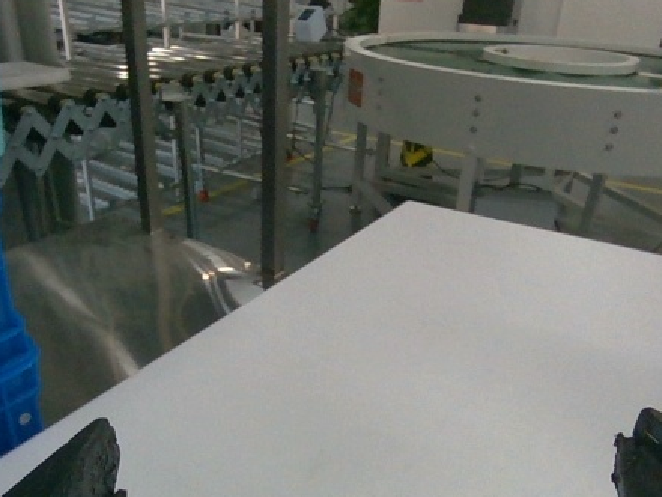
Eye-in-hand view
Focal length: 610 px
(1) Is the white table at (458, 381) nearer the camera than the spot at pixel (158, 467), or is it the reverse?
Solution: Looks like the spot at pixel (158, 467).
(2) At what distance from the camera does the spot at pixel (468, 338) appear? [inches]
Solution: It's 25.1 in away.
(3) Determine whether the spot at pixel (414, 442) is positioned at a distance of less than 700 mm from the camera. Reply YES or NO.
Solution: YES
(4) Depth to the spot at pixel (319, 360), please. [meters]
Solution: Its depth is about 0.586 m.
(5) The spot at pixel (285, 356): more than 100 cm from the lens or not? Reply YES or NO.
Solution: NO
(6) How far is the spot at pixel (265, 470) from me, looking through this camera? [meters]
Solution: The spot at pixel (265, 470) sits about 0.445 m away.
